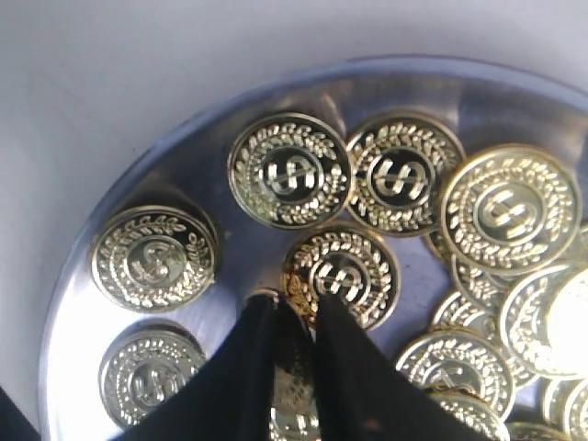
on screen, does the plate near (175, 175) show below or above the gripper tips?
The plate near (175, 175) appears above the gripper tips in the picture.
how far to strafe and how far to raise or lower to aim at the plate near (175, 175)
Depth aside, aligning with the plate near (175, 175) needs a move of 1.2 inches left and 1.5 inches up.
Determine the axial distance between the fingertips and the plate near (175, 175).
Along the tool axis, the plate near (175, 175) sits beyond the tool tip by 0.5 inches.
